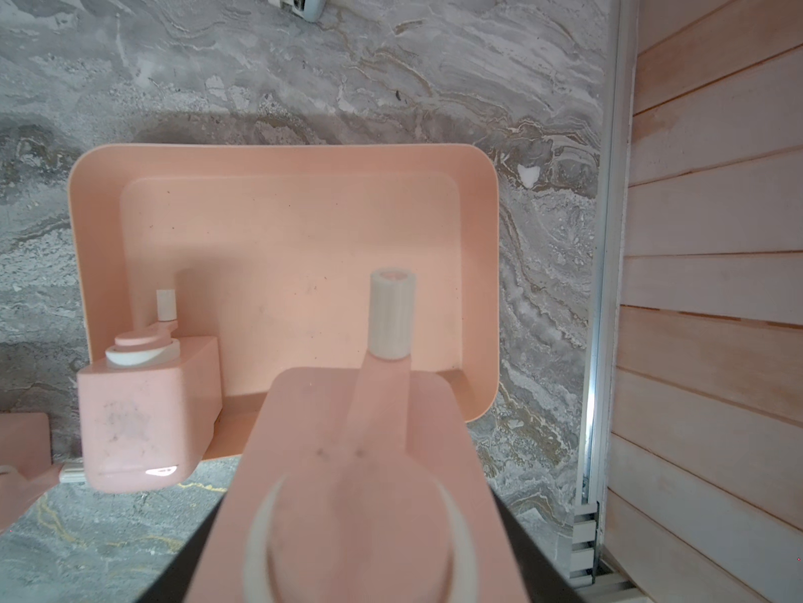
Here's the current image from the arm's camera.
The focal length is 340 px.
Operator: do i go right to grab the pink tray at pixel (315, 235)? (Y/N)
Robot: N
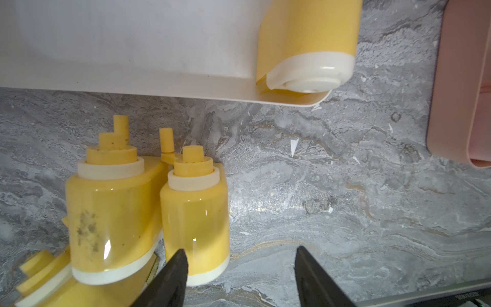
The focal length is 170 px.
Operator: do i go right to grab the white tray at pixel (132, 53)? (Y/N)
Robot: N
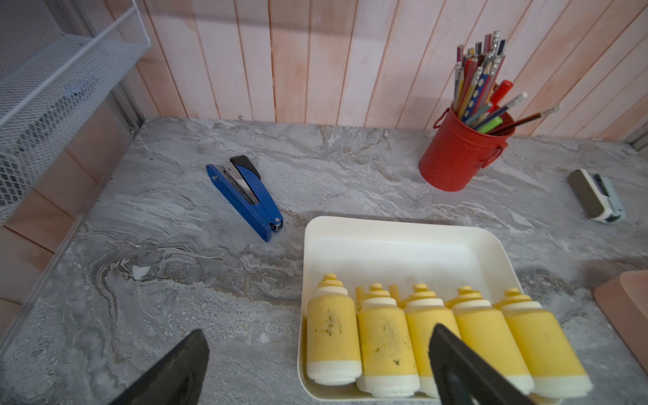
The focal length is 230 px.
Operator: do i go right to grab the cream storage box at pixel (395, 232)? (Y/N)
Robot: Y
